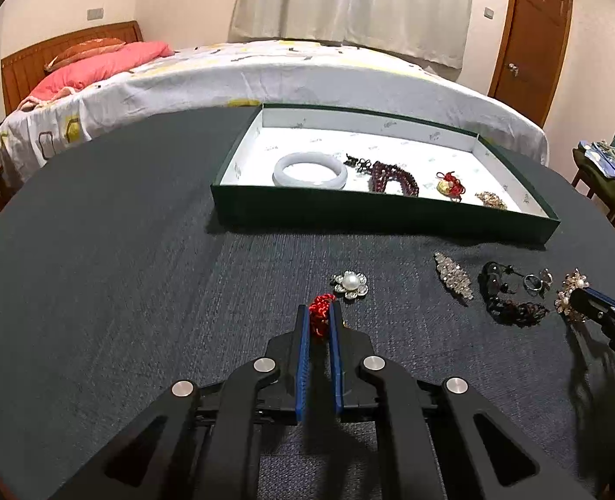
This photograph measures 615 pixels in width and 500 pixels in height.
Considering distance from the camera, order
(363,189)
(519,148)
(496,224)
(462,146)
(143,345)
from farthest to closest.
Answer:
(519,148) > (462,146) > (363,189) > (496,224) > (143,345)

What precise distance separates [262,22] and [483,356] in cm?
204.3

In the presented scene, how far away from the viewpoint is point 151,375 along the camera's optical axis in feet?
0.37

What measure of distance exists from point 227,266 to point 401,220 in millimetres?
127

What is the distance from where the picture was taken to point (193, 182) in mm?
242

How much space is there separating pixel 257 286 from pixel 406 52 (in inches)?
78.28

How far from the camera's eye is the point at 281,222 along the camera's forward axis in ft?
0.63

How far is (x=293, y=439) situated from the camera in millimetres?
100

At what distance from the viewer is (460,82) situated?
154.6cm

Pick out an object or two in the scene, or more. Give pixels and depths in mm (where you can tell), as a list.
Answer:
- pearl flower brooch (350, 284): 157 mm
- red knotted charm (320, 303)
- bed (272, 72): 475 mm
- dark beaded cord (507, 299)
- rhinestone clip (453, 275): 164 mm
- gold brooch (490, 201)

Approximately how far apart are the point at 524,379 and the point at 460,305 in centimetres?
7.3

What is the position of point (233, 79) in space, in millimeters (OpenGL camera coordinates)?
(-165, 368, -480)

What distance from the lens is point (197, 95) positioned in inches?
19.36

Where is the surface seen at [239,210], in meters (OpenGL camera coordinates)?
(-0.048, 0.028, -0.185)

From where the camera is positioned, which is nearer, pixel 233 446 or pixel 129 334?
pixel 233 446

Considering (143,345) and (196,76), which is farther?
(196,76)

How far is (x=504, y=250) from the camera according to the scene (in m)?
0.19

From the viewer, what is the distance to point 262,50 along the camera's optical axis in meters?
0.81
